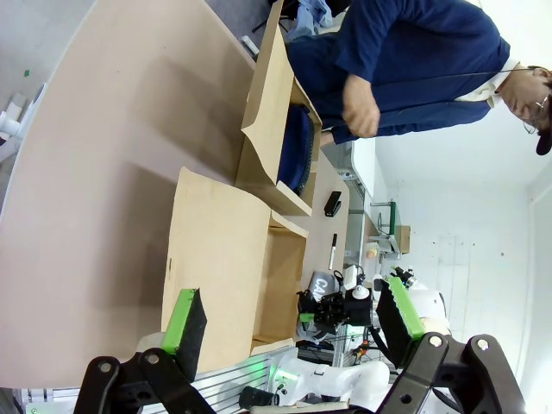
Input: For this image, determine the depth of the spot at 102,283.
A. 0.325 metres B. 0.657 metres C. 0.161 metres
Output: A. 0.325 metres
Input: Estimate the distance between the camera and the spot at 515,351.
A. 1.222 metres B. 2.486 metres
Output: B. 2.486 metres
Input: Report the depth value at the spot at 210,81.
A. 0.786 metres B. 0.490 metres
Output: B. 0.490 metres
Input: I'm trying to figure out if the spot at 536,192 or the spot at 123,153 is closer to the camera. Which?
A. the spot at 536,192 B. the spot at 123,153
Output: B. the spot at 123,153
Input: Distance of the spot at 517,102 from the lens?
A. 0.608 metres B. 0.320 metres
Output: A. 0.608 metres
